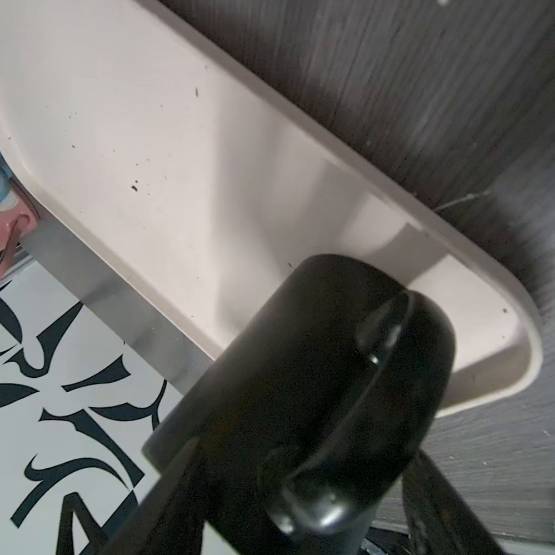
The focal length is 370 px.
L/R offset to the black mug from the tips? left by 0.001 meters
